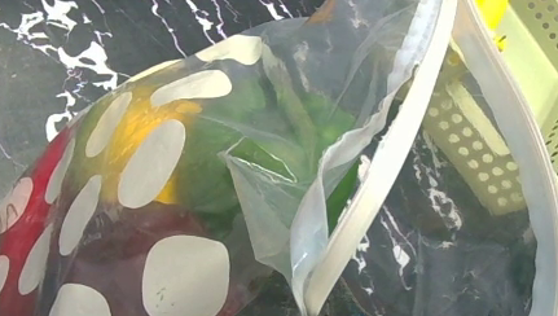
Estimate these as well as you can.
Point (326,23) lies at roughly 196 mm from the camera.
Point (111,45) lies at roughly 360 mm from the camera.
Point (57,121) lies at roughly 324 mm from the camera.
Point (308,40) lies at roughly 195 mm from the camera.
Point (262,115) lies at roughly 172 mm from the camera.
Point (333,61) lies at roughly 178 mm from the camera.
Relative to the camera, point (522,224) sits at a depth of 203 mm.
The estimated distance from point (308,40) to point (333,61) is 21 mm.
